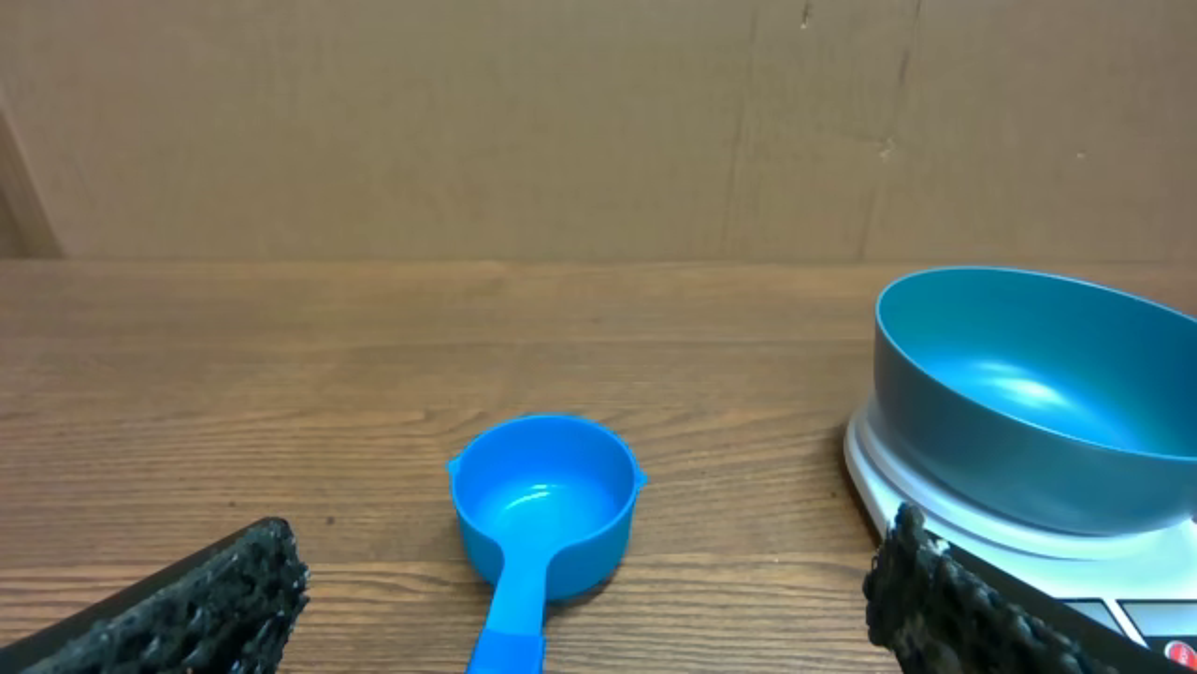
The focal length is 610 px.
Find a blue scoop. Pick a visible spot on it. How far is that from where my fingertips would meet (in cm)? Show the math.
Where the fingertips would meet: at (594, 553), depth ≈ 9.5 cm
Blue scoop: at (547, 474), depth ≈ 32.6 cm
Forward = object depth - fingertip depth = 32.6 - 9.5 = 23.1 cm
Right of the fingertips ≈ -2.8 cm
Down from the fingertips ≈ 3.9 cm
Total distance = √(forward² + right² + down²) = √(23.1² + (-2.8)² + 3.9²) = 23.6 cm
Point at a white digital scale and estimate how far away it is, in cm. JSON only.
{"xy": [1119, 577], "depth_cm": 26.8}
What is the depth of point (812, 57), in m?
0.540
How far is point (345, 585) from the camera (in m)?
0.283
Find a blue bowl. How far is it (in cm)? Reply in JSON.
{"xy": [1037, 366], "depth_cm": 35.7}
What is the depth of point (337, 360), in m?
0.451
